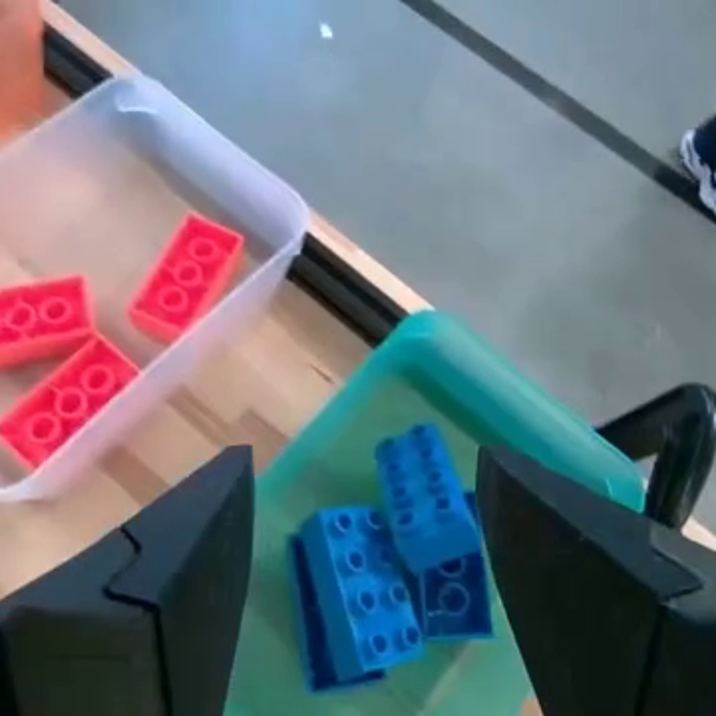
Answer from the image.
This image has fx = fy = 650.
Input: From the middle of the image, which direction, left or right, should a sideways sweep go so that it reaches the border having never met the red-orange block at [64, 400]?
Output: Right.
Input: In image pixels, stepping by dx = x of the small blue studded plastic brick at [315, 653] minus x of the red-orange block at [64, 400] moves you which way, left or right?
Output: Right.
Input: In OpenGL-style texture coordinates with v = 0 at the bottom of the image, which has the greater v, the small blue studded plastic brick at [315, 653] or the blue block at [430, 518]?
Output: The blue block.
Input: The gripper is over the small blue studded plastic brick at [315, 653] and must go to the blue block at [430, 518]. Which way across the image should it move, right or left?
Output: Right.
